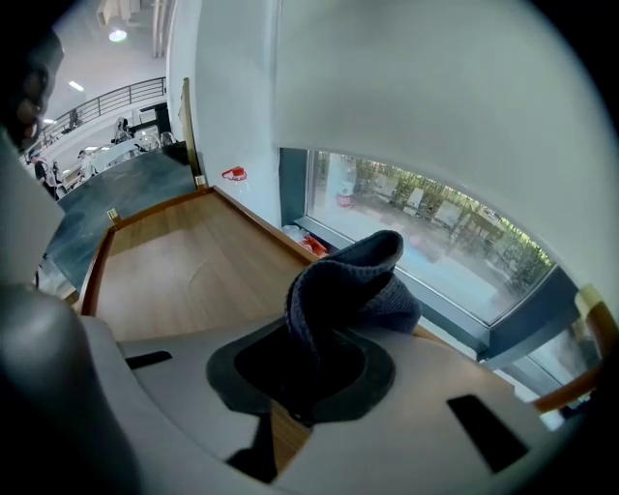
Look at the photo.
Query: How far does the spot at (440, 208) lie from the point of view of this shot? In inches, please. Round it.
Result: 17 in
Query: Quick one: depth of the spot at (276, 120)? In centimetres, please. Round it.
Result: 36 cm
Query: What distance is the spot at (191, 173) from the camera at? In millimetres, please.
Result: 308 mm
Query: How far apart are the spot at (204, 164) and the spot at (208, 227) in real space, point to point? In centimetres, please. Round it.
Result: 24 cm
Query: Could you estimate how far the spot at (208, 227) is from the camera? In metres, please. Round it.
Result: 0.22 m
